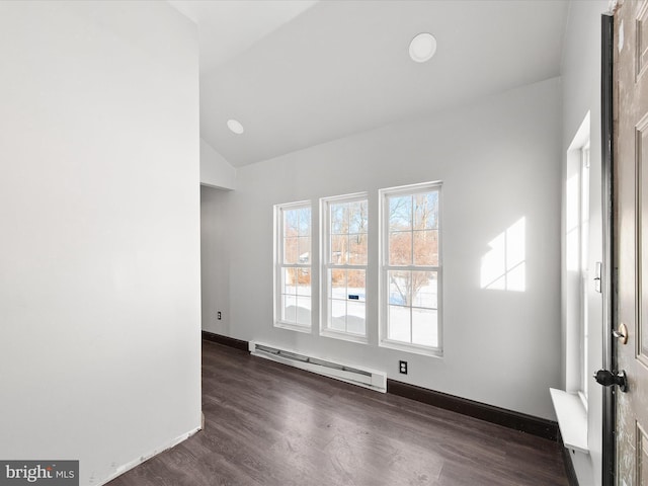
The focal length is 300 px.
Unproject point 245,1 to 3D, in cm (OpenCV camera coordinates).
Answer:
(-54, -167, 207)

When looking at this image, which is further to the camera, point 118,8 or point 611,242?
point 118,8

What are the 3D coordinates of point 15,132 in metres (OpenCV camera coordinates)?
(-1.49, -0.54, 1.45)

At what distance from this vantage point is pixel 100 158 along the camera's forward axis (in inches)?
69.0

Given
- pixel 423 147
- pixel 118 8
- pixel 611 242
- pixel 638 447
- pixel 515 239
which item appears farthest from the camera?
pixel 423 147

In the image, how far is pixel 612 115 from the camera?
0.97 m

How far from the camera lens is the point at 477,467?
1.84 metres

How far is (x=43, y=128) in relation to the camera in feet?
5.03

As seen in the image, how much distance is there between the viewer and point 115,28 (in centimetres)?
182

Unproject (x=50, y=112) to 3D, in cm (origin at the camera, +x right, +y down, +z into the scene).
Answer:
(-143, -68, 156)

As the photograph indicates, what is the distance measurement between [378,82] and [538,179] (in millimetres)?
1434

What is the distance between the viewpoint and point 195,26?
2.24 metres

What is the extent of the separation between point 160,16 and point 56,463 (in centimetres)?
274

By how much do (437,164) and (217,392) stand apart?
2914 millimetres

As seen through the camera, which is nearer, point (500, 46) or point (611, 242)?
point (611, 242)

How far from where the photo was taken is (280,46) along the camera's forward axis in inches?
95.0

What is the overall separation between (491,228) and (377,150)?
127 centimetres

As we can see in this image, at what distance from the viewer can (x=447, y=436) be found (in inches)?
84.0

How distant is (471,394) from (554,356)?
68cm

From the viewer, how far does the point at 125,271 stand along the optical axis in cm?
185

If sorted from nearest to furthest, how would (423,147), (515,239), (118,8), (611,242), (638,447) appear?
(638,447), (611,242), (118,8), (515,239), (423,147)

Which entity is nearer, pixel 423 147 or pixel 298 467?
pixel 298 467

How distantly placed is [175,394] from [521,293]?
2597mm
